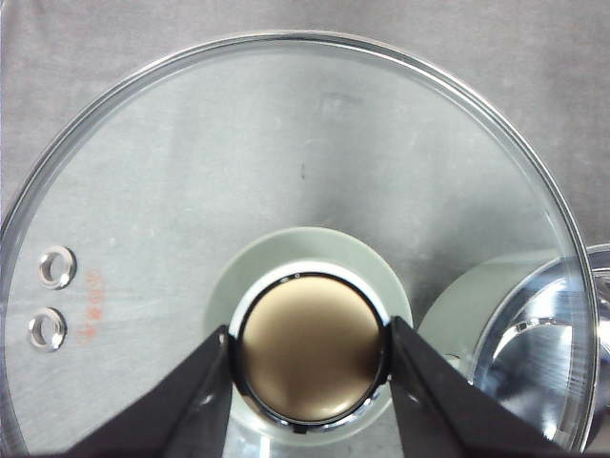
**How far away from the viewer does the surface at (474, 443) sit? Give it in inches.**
about 2.9 inches

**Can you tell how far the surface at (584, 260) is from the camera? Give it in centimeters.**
about 17.9 centimeters

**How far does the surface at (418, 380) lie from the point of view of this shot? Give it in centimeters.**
about 9.5 centimeters

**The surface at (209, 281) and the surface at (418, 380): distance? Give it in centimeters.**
about 34.9 centimeters

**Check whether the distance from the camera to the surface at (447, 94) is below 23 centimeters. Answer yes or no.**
yes

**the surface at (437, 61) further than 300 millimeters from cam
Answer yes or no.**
yes

